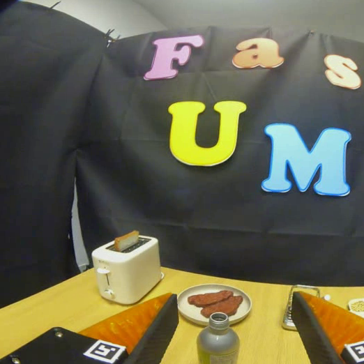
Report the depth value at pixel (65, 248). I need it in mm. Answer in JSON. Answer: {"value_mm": 1064}
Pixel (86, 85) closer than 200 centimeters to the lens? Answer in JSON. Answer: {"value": true}
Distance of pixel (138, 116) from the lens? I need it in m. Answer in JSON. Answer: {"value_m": 1.023}
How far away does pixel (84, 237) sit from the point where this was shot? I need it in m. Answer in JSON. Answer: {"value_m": 1.148}
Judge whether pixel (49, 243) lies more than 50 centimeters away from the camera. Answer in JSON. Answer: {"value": true}
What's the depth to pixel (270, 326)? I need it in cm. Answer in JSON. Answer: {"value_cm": 36.7}
